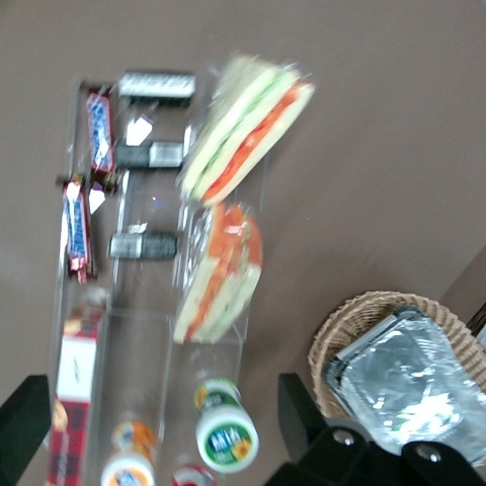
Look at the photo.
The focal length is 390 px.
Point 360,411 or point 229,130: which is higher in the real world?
point 229,130
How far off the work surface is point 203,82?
0.0cm
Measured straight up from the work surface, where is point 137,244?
12.9cm
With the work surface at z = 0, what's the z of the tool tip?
40.7cm
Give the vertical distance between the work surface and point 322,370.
4.4cm
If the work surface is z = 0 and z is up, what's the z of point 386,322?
5.8cm
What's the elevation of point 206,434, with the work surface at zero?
22.1cm
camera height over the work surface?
55.5cm
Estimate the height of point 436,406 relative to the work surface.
7.6cm
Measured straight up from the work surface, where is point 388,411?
7.3cm
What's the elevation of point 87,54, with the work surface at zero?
0.0cm
